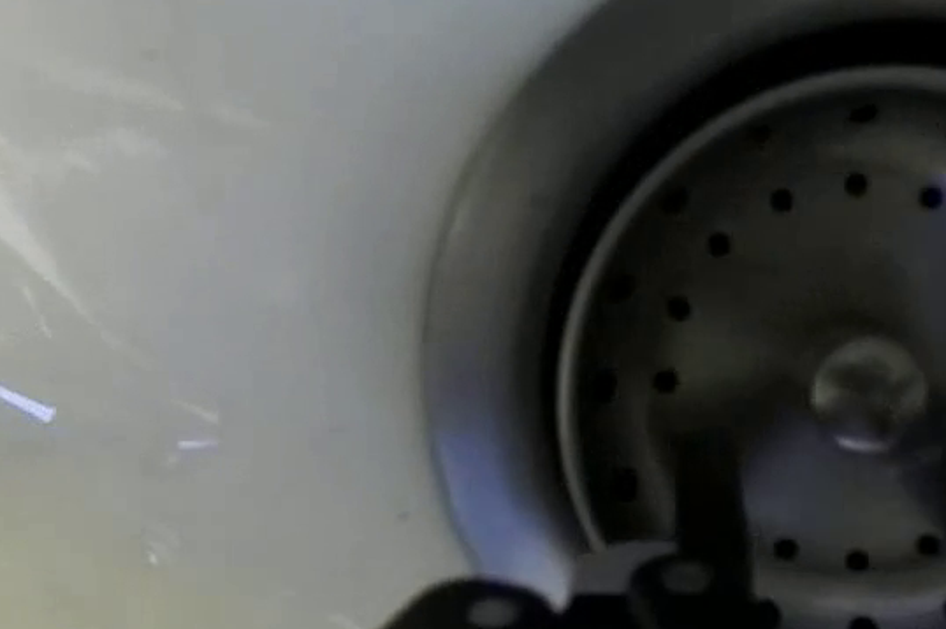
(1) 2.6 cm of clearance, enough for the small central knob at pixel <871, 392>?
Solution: Yes.
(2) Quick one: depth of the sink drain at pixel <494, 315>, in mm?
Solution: ~154 mm.
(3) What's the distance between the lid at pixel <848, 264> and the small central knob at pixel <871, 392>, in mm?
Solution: ~16 mm.
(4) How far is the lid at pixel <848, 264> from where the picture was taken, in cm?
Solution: ~15.2 cm.
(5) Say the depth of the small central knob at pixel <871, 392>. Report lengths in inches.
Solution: ~6.2 in.
